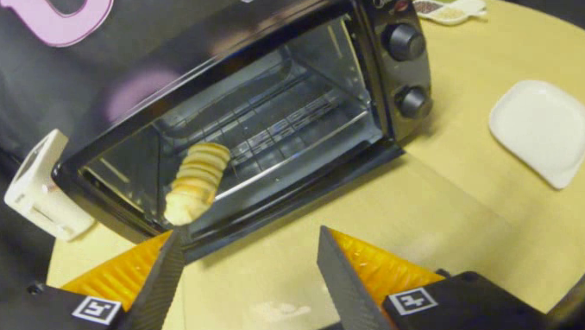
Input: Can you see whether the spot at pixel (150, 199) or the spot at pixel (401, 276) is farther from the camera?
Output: spot at pixel (150, 199)
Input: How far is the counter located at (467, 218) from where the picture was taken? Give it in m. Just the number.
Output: 0.217
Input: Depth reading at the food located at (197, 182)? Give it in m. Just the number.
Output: 0.228
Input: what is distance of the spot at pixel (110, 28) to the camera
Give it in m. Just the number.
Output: 0.460
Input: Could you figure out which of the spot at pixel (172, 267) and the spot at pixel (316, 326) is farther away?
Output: spot at pixel (316, 326)
